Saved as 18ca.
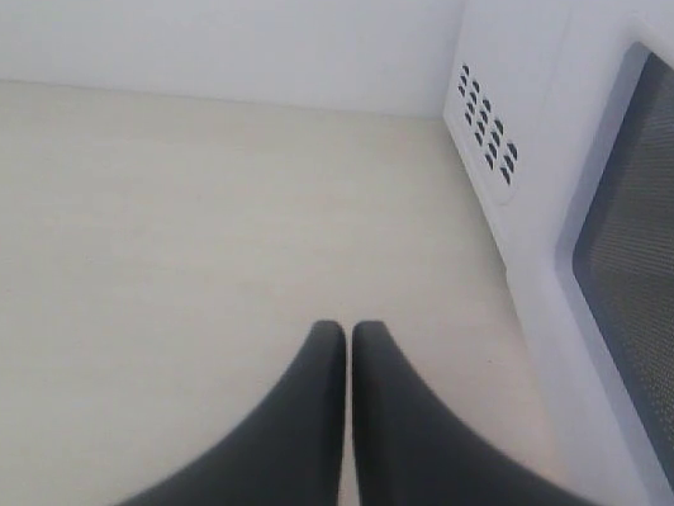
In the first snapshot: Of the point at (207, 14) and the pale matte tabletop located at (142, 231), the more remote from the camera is the point at (207, 14).
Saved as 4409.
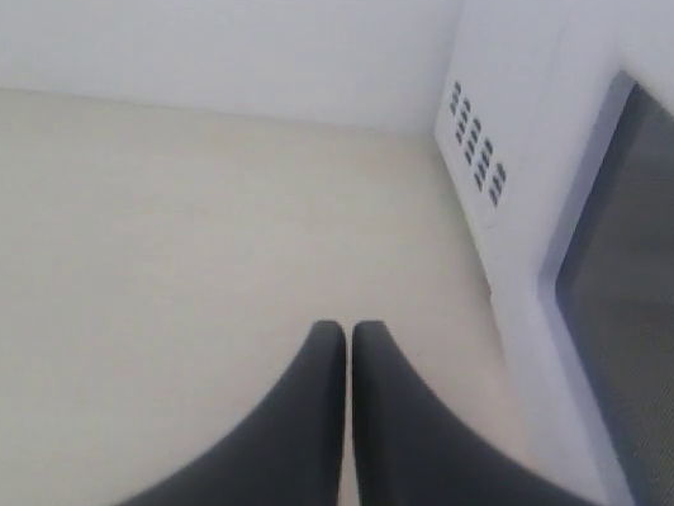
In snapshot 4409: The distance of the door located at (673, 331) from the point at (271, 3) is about 48.0 centimetres.
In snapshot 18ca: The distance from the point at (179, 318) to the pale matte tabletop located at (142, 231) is 10.1 centimetres.
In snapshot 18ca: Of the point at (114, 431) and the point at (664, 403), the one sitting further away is the point at (114, 431).
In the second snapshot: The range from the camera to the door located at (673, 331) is 24.8 centimetres.
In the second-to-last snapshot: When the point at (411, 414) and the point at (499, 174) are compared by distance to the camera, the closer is the point at (411, 414).
